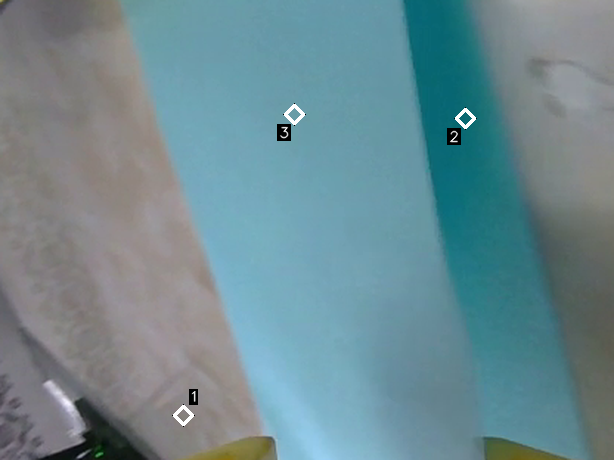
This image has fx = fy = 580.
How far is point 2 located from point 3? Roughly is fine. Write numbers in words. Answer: Forty-one millimetres
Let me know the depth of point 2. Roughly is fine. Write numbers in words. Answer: Eighty-three millimetres
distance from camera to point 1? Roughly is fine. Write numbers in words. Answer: Two hundred eighty-seven millimetres
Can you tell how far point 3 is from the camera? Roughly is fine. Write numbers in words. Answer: One hundred fourteen millimetres
